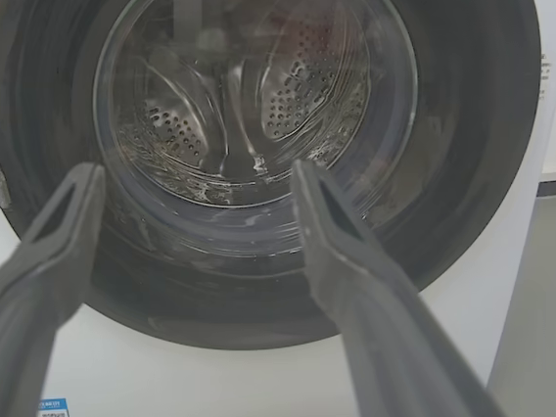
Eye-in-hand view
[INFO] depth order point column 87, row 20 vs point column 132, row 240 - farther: point column 132, row 240
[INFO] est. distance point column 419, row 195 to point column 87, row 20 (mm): 349
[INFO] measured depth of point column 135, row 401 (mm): 590
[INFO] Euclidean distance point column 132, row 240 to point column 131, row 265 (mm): 25
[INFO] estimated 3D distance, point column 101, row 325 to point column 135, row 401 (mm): 123
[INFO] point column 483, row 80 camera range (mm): 441
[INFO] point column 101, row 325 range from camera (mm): 526
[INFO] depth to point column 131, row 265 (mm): 476
